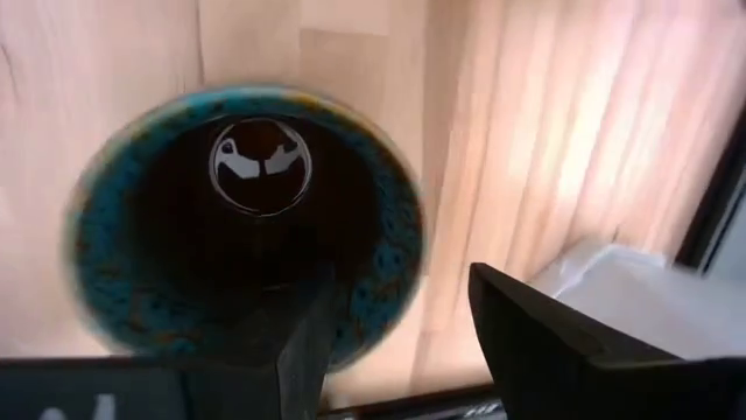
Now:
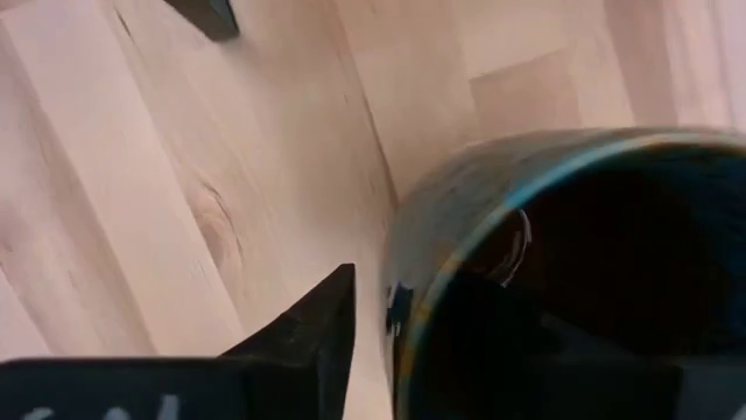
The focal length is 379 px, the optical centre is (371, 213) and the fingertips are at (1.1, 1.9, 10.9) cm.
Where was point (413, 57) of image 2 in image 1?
out of view
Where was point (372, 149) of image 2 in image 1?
[192, 57]
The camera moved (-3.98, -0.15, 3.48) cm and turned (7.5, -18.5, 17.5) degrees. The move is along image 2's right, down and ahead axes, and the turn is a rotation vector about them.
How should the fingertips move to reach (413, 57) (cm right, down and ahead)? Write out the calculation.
Match in image 1: out of view, so can't triangulate
Depth: about 16.9 cm
Right of the camera = (x - centre x) * depth / focal length = (413 - 371) * 16.9 / 379 = 1.9 cm
Down from the camera = (y - centre y) * depth / focal length = (57 - 213) * 16.9 / 379 = -7.0 cm
Offset = (right, down, depth) - fingertips = (1.9, -7.0, 16.9) - (1.1, 1.9, 10.9) = (0.8, -8.9, 6.0) cm
Between the fingers? no
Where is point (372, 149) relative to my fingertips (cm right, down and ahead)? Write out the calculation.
Match in image 1: (192, 57)
Lens distortion: small
With the camera's turn undone = (192, 57) rotated by (-7.5, 18.5, -17.5) degrees = (302, 159)
Shift in x = 302 - 372 = -70 px
Pixels from centre = 302 - 371 = -69 px
Depth = (focal length * move right - pixels from centre * move ahead) / shift = (379 * (-3.98) - (-69) * 3.48) / (-70) = (-1508.42 - (-240.12)) / (-70) = -1268.3 / (-70) = 18.1 cm
Right of the camera = (x - centre x) * depth / focal length = (372 - 371) * 18.1 / 379 = 0.0 cm
Down from the camera = (y - centre y) * depth / focal length = (149 - 213) * 18.1 / 379 = -3.1 cm
Offset = (right, down, depth) - fingertips = (0.0, -3.1, 18.1) - (1.1, 1.9, 10.9) = (-1.1, -5.0, 7.2) cm
Between the fingers? no
